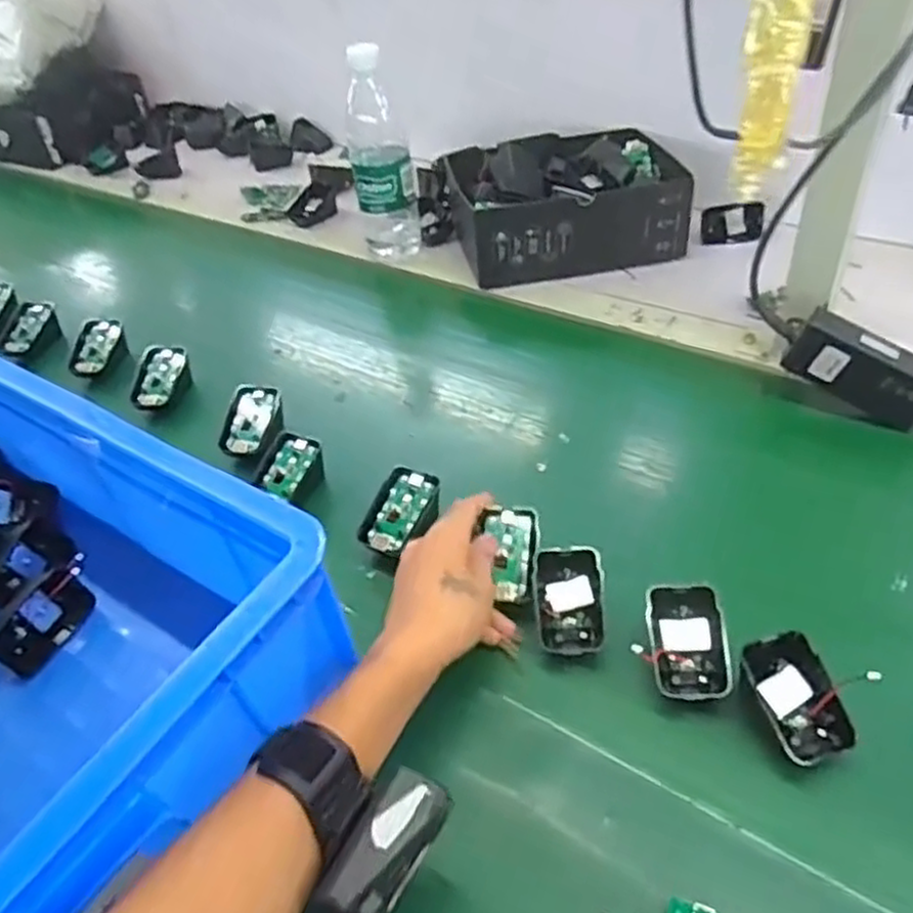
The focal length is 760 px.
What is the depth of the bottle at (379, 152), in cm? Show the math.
Edges: (358, 42), (399, 261)
True span ≈ 25.1 cm
Span in the image = sqrt((399 - 358)^2 + (261 - 42)^2) = 223 px
Depth = focal length * true span / span in the image = 760 * 25.1 / 223 = 85.5 cm
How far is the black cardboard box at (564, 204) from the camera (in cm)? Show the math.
Edges: (453, 219), (694, 181)
True span ≈ 28.1 cm
Span in the image = sqrt((694 - 453)^2 + (219 - 181)^2) = 244 px
Depth = focal length * true span / span in the image = 760 * 28.1 / 244 = 87.5 cm
